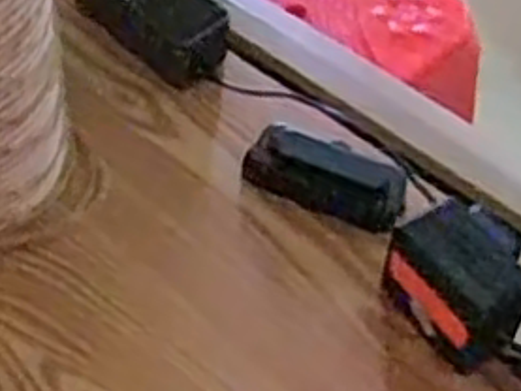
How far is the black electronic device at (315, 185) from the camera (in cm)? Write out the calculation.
Edges: (247, 150), (405, 207)
Real size ≈ 11.2 cm
Size in pixels = √((405 − 247)² + (207 − 150)²) = 168 px
Focal length ≈ 1110 px
Distance = focal length × real size / size in pixels = 1110 × 11.2 / 168 = 74.0 cm
